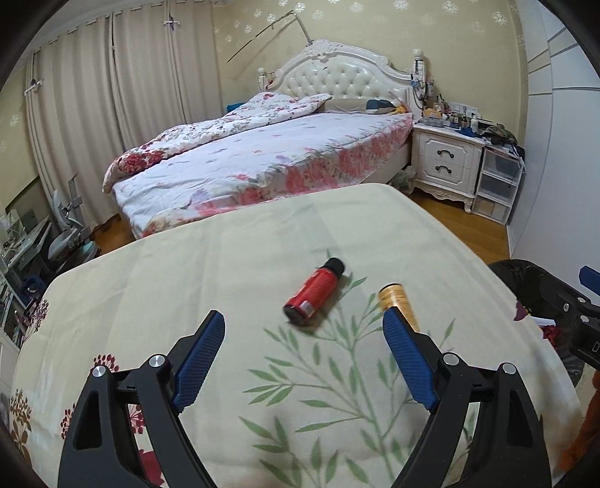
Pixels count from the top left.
> How far off is the surface at (205, 83) from the surface at (475, 153)? I need it in meters. Round it. Return JSON.
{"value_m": 2.96}
> How far off is the surface at (266, 250) from the surface at (373, 264)? I need it in meters. Round it. Return JSON.
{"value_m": 0.12}
> How far off is the surface at (264, 178) from the surface at (479, 202)? I need it in meters. Round it. Return JSON.
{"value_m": 1.56}
> Where along the depth axis is the surface at (475, 153), counting from the camera? I need it in meters. Round it. Return JSON.
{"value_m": 1.09}
> depth of the surface at (479, 202)
I need it in meters. Round it. Return JSON.
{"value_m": 1.28}
> Does the surface at (373, 264) appear deeper in the image than the surface at (388, 106)? Return JSON.
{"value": false}
> Give me the depth of the surface at (205, 83). I need it in meters. Round it. Return JSON.
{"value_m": 2.11}
> Along the viewing direction, how far away is the surface at (266, 250)? I need it in meters. Round it. Return JSON.
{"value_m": 0.26}
